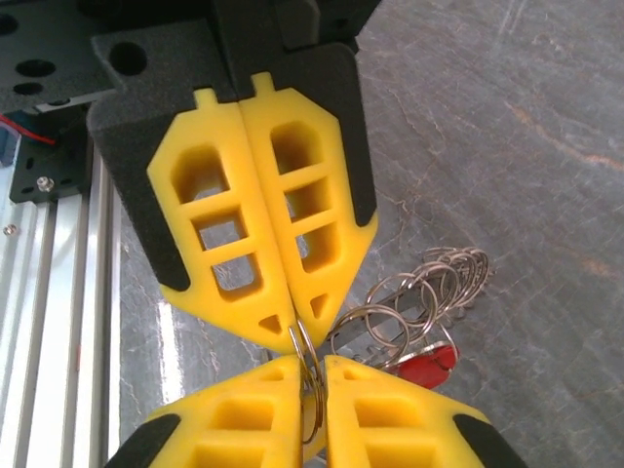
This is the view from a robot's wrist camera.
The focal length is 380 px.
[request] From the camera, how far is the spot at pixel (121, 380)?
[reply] 10.4 inches.
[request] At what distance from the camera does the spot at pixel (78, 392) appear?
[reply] 10.3 inches.
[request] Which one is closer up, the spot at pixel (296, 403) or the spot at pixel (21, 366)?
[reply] The spot at pixel (296, 403).
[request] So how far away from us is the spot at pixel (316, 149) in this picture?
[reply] 3.4 inches.
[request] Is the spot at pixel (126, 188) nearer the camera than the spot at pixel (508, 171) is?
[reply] Yes.
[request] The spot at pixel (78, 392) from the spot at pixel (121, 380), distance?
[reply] 1.2 inches.
